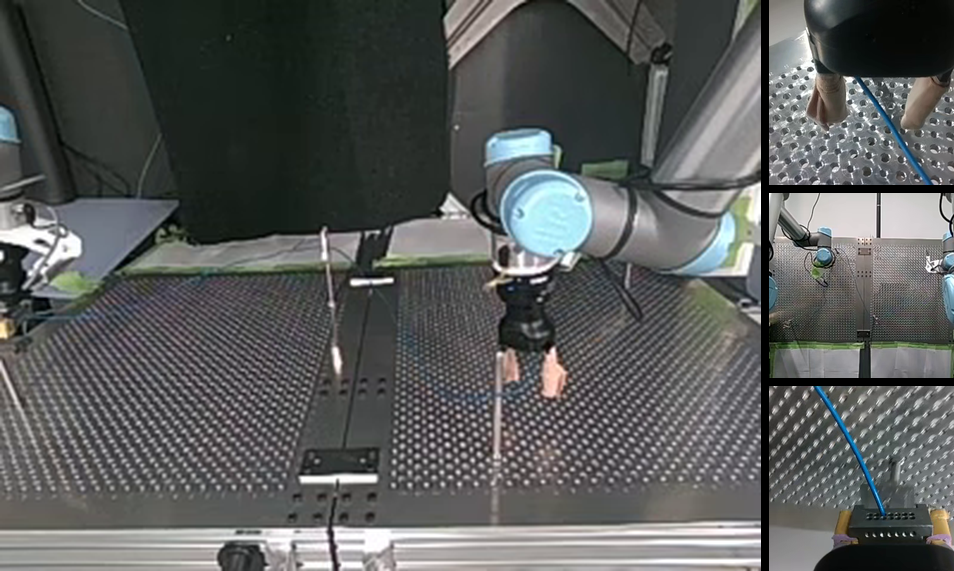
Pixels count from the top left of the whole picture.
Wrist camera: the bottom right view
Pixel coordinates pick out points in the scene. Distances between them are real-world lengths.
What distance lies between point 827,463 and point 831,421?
6.3 centimetres

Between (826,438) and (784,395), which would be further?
(826,438)

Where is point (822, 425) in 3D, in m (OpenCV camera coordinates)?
(-0.045, -0.061, 0.280)

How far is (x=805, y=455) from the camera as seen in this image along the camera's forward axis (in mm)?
317

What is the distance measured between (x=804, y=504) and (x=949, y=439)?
0.777ft

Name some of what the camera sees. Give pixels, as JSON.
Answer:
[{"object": "dark connector", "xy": [889, 522]}]

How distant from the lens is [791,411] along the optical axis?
27.7 cm

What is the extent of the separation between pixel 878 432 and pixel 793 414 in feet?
0.32

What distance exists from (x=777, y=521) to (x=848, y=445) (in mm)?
207

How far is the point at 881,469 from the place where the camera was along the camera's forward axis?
303mm

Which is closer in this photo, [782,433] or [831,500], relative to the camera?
[782,433]

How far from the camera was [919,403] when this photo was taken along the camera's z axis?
0.24 m

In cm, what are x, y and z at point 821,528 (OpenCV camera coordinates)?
(-6.7, 8.4, 40.3)

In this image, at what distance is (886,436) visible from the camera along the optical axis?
0.891ft

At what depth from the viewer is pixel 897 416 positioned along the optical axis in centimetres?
25.4

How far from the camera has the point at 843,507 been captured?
1.186 ft

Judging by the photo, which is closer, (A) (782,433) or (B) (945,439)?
(B) (945,439)

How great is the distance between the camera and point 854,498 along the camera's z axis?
1.131ft
